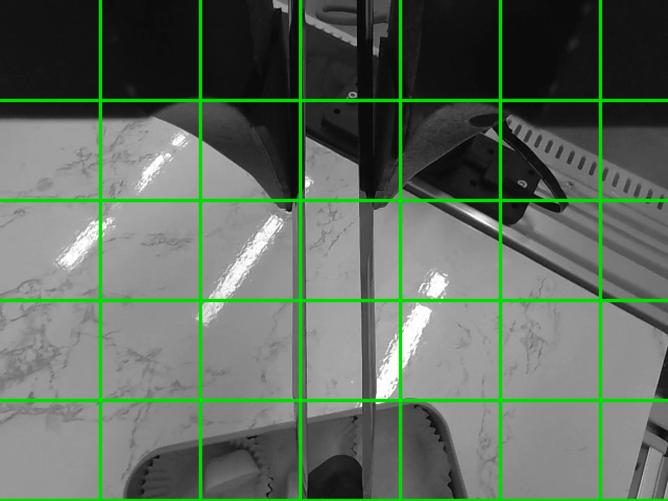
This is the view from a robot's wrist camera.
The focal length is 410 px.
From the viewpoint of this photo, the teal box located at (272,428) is 0.229m away.
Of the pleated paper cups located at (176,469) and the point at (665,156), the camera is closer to the pleated paper cups located at (176,469).
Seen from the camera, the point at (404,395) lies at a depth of 0.297m.
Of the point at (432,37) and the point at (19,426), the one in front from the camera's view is the point at (432,37).
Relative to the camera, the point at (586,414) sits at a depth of 0.298m.
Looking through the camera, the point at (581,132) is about 0.401m away.
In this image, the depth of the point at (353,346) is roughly 0.308m.
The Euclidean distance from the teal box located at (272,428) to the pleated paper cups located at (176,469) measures 0.086m.
